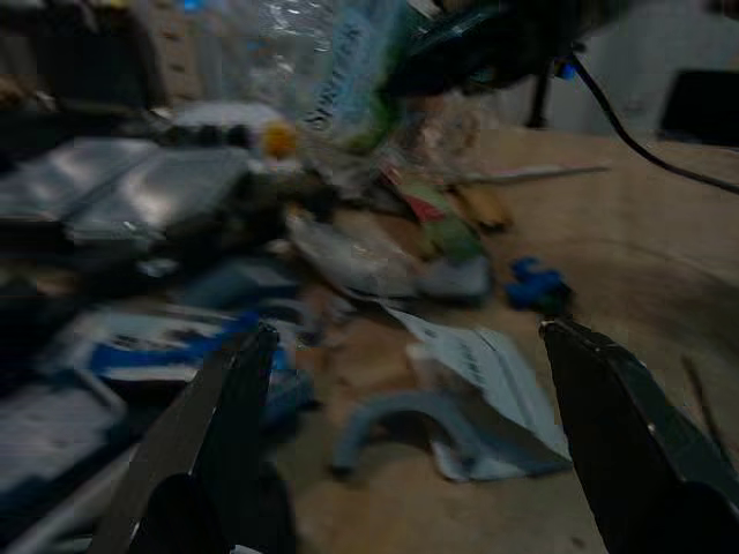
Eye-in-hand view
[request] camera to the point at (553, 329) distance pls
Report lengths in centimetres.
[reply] Roughly 10.1 cm.
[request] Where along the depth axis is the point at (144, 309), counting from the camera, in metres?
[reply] Approximately 0.265 m.
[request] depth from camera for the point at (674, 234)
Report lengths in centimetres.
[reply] Maybe 36.0 cm.
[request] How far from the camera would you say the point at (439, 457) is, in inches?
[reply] Depth: 7.9 in.
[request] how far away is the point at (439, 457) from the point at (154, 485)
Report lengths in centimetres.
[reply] Roughly 15.7 cm.
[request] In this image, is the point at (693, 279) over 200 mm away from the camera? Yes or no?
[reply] yes
